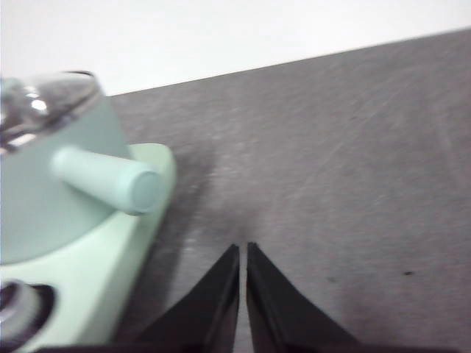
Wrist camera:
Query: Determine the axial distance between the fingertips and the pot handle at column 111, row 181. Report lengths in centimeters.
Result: About 6.9 centimeters.
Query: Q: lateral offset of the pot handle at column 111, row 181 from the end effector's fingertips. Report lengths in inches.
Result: That's 2.9 inches to the left.
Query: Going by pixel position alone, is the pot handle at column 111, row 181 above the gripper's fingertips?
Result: Yes.
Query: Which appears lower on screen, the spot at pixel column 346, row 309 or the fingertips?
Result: The spot at pixel column 346, row 309 is lower in the picture.
